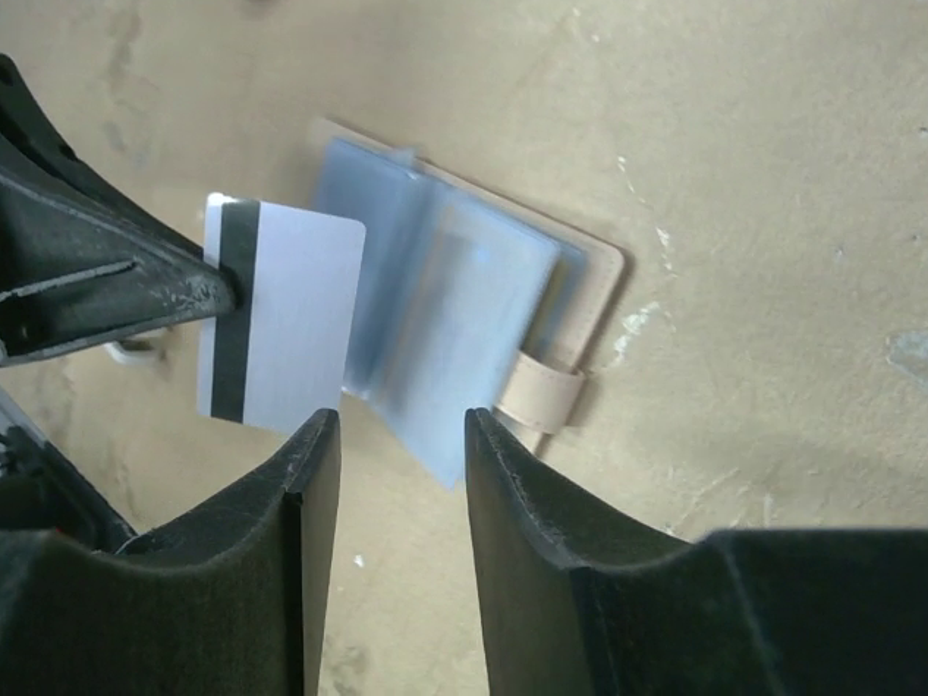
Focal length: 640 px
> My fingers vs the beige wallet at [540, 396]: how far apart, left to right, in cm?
Around 4.4 cm right.
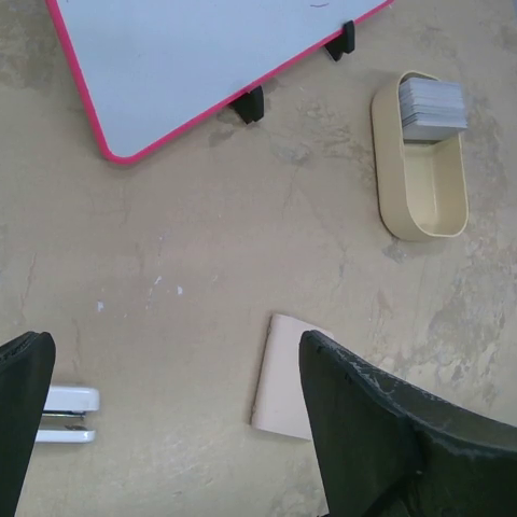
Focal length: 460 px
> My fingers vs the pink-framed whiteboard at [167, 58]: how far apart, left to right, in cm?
Around 1.6 cm left.
